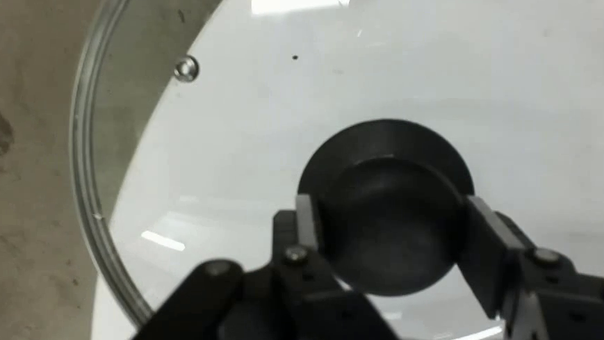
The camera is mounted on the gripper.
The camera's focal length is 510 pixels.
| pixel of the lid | (x=395, y=149) |
